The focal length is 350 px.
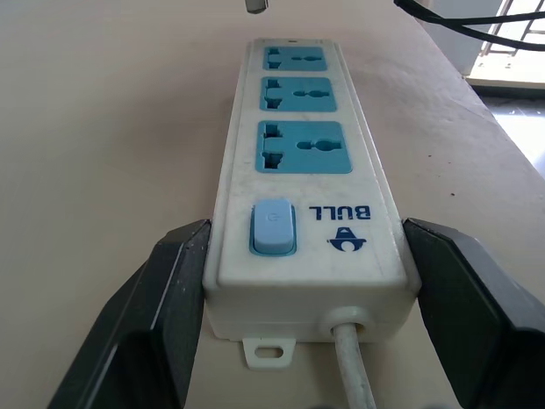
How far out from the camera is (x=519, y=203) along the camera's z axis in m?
0.151

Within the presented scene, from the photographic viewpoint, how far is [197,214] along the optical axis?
0.467 feet

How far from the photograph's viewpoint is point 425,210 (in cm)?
14.6

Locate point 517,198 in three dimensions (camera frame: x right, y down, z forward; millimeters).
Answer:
(109, -3, 153)

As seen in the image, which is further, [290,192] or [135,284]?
[290,192]

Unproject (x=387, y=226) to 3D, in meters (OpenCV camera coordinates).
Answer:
(0.032, 0.006, 0.097)

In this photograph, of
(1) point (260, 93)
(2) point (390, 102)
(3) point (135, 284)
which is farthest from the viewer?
(2) point (390, 102)

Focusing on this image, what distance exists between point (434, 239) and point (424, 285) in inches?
0.50

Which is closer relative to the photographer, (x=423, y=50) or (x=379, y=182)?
(x=379, y=182)

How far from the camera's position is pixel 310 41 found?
0.207 metres

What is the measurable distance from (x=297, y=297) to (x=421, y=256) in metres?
0.033

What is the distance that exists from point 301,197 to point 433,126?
0.126 meters

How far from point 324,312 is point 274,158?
0.059m

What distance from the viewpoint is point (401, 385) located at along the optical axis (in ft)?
0.307

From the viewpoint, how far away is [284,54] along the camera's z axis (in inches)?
7.53

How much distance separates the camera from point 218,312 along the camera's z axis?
9.3cm

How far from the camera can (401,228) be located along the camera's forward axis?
97 mm

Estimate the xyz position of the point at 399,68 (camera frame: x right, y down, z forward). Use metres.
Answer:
(0.091, -0.098, 0.246)

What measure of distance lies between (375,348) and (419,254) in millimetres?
34

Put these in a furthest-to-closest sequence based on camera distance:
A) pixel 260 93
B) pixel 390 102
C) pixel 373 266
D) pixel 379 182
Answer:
pixel 390 102 → pixel 260 93 → pixel 379 182 → pixel 373 266

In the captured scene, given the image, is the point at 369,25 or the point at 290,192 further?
the point at 369,25

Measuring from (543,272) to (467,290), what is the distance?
83 millimetres

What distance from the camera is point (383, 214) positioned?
10.1 cm
